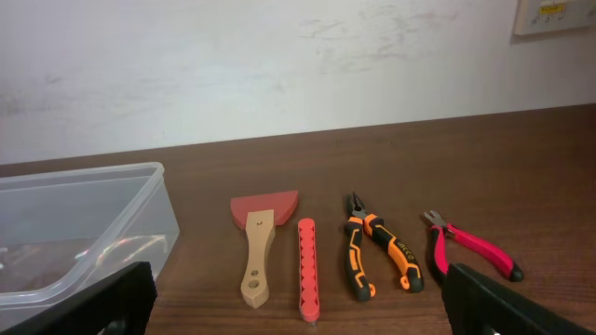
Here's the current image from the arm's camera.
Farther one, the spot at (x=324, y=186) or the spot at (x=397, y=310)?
The spot at (x=324, y=186).
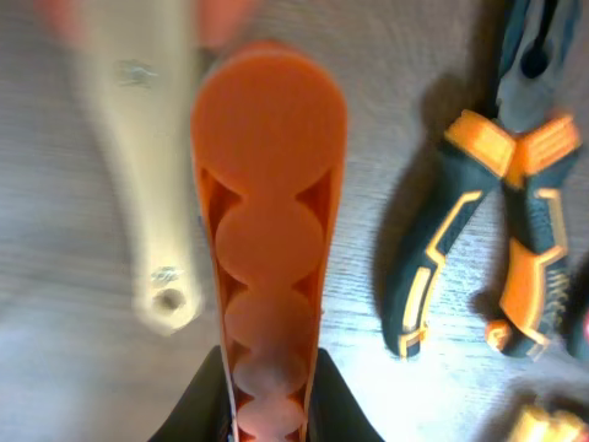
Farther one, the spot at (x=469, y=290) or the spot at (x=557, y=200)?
The spot at (x=469, y=290).
